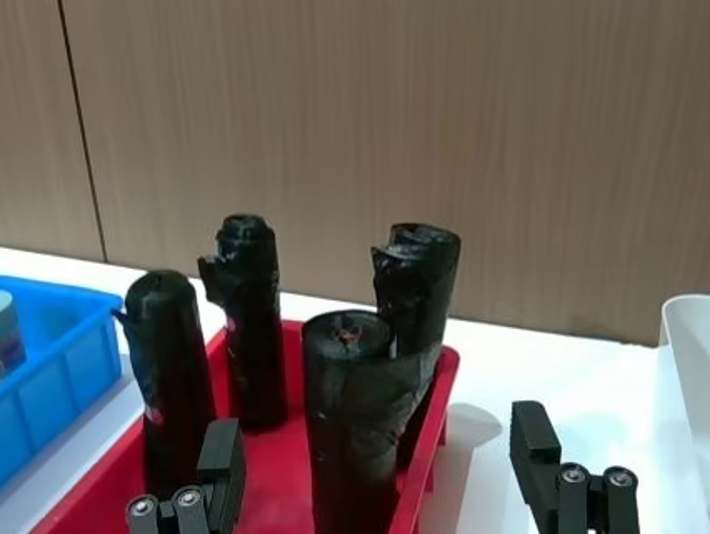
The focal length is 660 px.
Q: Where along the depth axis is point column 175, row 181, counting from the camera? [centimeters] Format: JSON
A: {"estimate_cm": 68.8}
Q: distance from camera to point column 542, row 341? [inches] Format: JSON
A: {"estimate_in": 23.9}
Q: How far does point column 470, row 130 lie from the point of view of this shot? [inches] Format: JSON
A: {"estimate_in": 22.1}
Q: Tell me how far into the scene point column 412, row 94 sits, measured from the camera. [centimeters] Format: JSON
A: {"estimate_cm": 56.5}
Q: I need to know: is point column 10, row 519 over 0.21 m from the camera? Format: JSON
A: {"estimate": true}
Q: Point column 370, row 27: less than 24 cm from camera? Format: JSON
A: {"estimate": false}
